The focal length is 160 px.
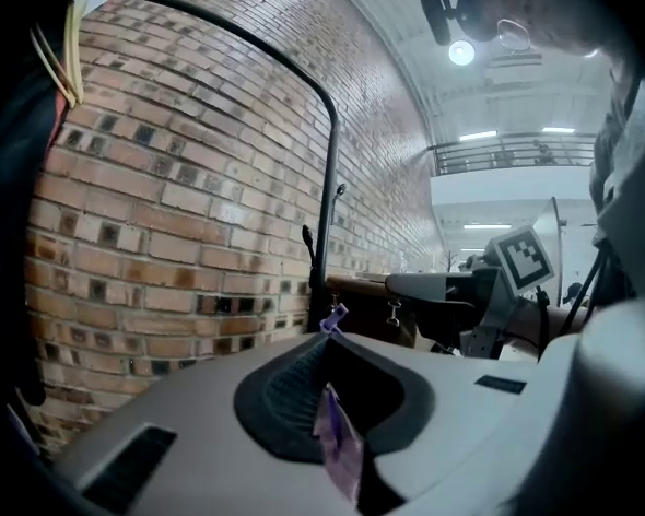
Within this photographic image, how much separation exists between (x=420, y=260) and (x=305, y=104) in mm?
2222

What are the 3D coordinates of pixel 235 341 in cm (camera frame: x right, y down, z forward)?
(-25.5, 24.7, 43.0)

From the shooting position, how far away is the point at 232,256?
1.377 feet

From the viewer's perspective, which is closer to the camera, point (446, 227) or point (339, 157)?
point (339, 157)

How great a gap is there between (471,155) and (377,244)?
413.7 cm

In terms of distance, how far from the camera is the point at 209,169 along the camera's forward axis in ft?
1.15

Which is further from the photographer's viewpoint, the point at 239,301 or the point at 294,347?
the point at 239,301

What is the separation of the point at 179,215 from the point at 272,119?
437 mm

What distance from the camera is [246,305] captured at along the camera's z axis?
455mm

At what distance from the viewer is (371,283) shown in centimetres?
43.3

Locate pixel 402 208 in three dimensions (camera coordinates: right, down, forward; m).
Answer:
(0.766, -0.474, 1.435)

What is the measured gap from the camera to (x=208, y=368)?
66mm

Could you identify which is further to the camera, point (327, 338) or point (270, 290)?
point (270, 290)

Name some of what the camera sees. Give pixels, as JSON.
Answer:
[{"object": "purple strap", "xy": [336, 447]}]

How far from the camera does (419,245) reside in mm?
2000

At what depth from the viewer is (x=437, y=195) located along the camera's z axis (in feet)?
9.30

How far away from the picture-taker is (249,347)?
0.46m

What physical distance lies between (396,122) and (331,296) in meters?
1.99
